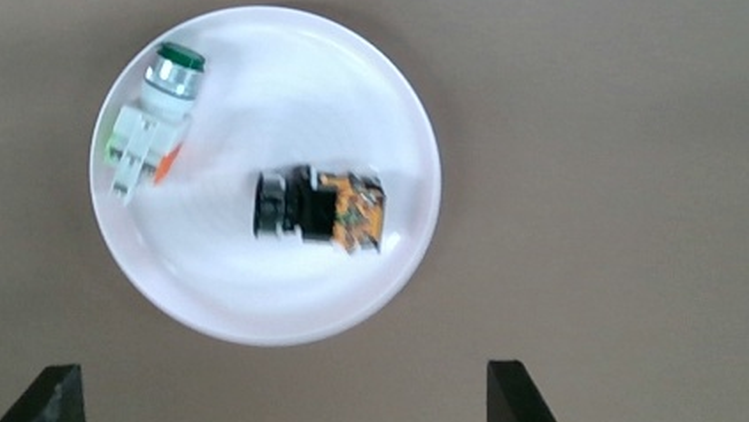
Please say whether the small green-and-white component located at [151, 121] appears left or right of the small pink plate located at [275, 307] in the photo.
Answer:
left
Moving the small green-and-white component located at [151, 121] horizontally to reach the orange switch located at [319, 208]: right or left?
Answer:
right
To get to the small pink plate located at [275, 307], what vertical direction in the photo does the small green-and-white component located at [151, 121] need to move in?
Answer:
down
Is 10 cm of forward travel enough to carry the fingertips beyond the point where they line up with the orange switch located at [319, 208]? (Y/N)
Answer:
N
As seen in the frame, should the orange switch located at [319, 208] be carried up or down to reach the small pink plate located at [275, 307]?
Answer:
down
